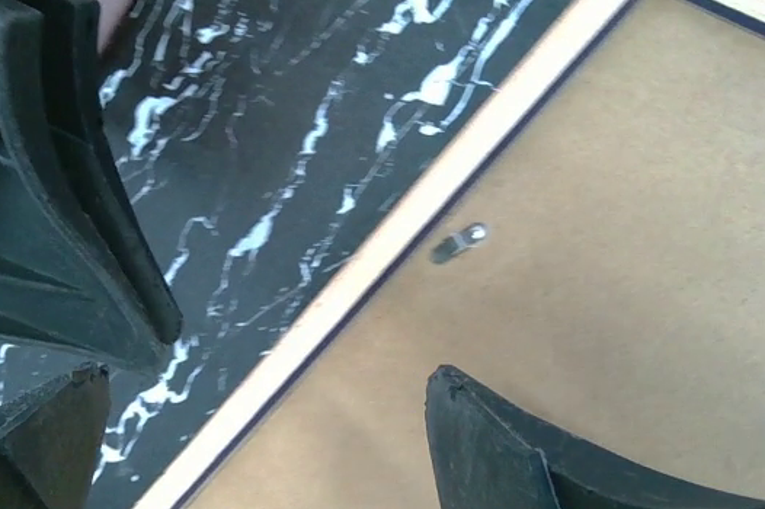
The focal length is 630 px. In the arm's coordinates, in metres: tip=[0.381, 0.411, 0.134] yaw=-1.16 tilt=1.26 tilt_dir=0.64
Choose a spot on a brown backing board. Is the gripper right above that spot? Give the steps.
Brown backing board: at (672, 304)
Going straight down, the gripper lands at: (438, 421)
Gap right in the picture: about 0.080 m
Gap up in the picture: about 0.029 m
Picture right, in the arm's axes = (cos(yaw), sin(yaw)) = (cos(-1.16), sin(-1.16)) = (0.399, -0.917)
Picture up, in the arm's axes = (-sin(yaw), cos(yaw)) = (0.917, 0.399)
Move = gap right * picture right + gap up * picture up = 0.080 * (0.399, -0.917) + 0.029 * (0.917, 0.399) = (0.059, -0.062) m
Target = tip + move = (0.381, 0.411) + (0.059, -0.062) = (0.440, 0.349) m
Distance to move = sqrt(0.059^2 + (-0.062)^2) = 0.086 m
Lined up (within 0.02 m)? 0.086 >= 0.02, so no
